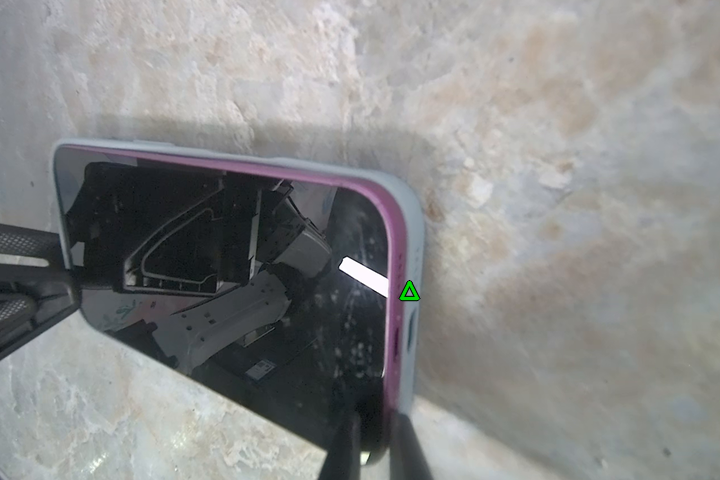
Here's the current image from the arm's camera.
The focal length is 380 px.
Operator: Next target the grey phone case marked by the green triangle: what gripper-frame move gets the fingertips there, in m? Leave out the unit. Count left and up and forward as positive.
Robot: [-0.010, +0.031, +0.014]
